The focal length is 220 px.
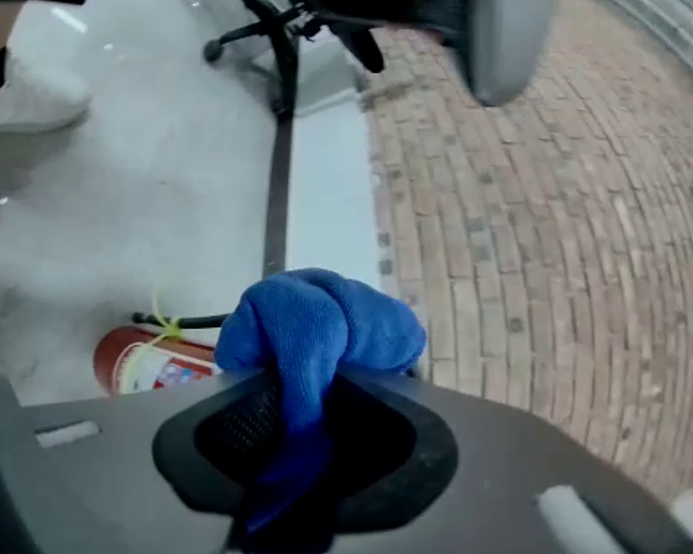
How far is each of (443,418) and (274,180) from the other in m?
0.733

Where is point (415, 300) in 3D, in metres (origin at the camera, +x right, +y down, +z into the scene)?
(0.162, 0.055, 0.514)

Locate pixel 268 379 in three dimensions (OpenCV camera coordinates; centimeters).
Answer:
(-3.2, 4.4, 8.5)

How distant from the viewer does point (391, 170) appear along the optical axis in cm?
58.8

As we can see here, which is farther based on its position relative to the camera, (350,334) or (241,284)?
(241,284)

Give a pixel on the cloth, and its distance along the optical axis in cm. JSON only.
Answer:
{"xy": [317, 326], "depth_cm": 9.3}

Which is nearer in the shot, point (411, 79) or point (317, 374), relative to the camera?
point (317, 374)

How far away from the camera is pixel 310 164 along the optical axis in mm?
634

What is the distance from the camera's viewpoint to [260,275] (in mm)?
598

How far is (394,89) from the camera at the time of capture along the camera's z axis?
631mm

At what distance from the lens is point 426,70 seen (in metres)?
0.602

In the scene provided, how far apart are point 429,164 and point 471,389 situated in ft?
1.842

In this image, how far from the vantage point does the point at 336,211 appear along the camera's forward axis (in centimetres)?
59.4

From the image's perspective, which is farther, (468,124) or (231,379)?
(468,124)

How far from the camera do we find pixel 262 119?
24.84 inches

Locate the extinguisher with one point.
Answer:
(148, 361)

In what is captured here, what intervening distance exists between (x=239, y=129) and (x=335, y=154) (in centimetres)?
31.0

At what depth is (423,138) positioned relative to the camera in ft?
1.872

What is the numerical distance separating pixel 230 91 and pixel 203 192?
379 millimetres
